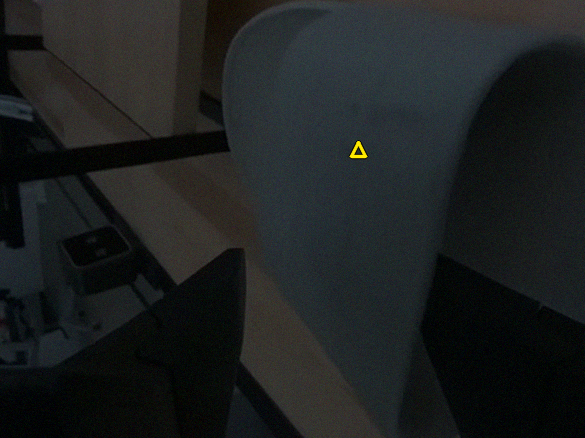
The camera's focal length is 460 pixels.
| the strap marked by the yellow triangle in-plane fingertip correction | right 2 mm, then up 29 mm |
